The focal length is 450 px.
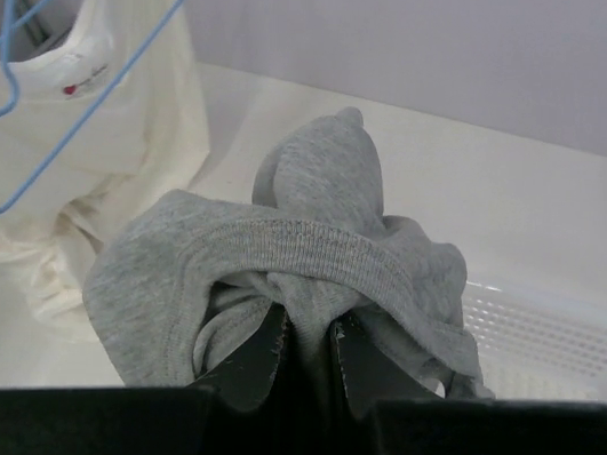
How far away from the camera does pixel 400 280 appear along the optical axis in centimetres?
12.3

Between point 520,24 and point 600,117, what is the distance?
0.19 metres

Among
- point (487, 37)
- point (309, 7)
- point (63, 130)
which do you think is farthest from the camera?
point (309, 7)

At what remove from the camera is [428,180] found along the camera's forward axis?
650mm

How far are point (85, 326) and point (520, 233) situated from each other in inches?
22.15

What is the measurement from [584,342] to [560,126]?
1.175ft

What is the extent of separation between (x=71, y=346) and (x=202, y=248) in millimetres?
491

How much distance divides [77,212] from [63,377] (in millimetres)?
202

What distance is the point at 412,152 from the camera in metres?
0.68

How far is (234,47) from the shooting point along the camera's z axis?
75.5 cm

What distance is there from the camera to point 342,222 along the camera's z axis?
5.05 inches

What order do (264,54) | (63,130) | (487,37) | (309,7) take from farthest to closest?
(264,54) > (309,7) > (487,37) > (63,130)

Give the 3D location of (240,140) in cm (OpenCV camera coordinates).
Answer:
(-9.6, -13.5, 70.1)

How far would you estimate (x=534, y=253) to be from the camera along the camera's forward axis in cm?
57.9

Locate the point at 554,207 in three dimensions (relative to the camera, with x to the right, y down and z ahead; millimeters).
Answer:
(358, -28, 619)

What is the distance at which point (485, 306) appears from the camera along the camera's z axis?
45.7 cm

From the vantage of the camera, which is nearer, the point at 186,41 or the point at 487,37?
the point at 186,41

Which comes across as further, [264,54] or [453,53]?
[264,54]

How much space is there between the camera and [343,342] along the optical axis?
9.8cm

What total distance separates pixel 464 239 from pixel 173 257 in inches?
21.08

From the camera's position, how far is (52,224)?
51.7 centimetres

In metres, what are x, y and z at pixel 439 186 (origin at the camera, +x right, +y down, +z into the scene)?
(0.197, -0.059, 0.642)

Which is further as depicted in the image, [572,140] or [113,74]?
[572,140]
